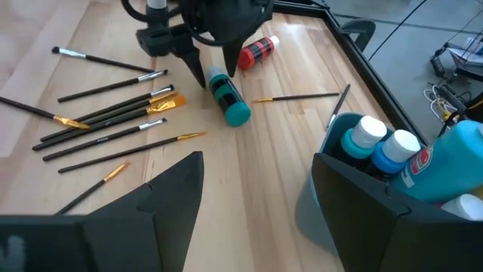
[request] Side of the white cap located at <401, 146> with respect to the end effector: left or right? Reply in plain English.
[reply] Easy: right.
[request] What is the distance that the fingertips are from the red bottle located at <253, 53>? No need to be exact. Reply in plain English.
[reply] My estimate: 13in.
[request] Could you estimate how far the white cap located at <401, 146> is from the camera? No need to be exact. Reply in plain English.
[reply] I'd say 9in.
